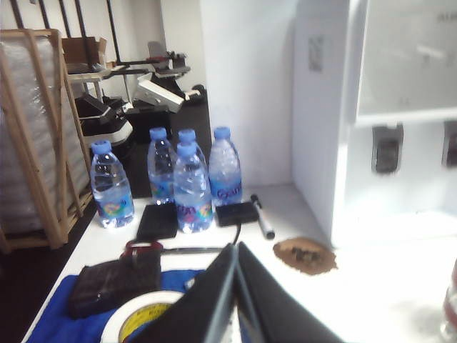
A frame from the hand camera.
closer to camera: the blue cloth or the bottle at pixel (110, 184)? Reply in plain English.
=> Looking at the blue cloth and the bottle at pixel (110, 184), what sits nearer the lens is the blue cloth.
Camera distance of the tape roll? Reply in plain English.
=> The camera is separated from the tape roll by 39.2 cm.
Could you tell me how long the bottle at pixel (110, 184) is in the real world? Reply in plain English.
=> Tip to tip, the bottle at pixel (110, 184) measures about 16.8 cm.
